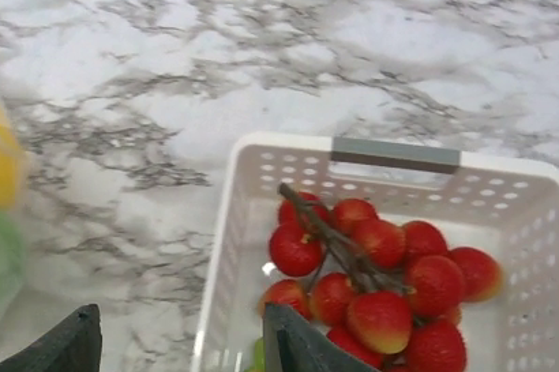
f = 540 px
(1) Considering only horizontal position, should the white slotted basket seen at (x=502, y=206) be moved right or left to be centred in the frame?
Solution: left
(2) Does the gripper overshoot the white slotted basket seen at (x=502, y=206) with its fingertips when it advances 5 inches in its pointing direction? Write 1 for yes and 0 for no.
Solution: 0
